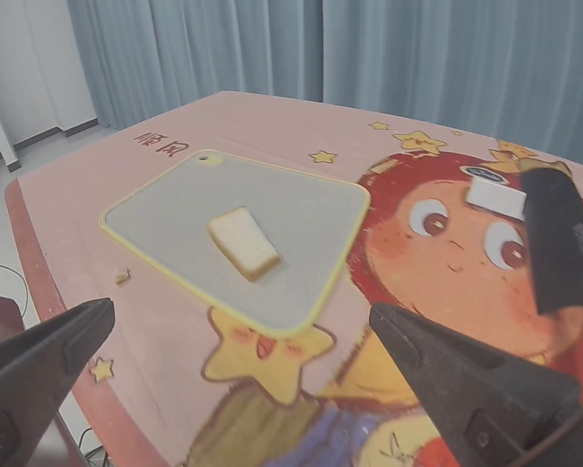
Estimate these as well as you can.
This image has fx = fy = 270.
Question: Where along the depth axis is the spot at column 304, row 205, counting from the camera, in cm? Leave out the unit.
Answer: 28

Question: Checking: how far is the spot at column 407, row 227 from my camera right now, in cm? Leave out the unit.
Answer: 26

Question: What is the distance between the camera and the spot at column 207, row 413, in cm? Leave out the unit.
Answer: 15

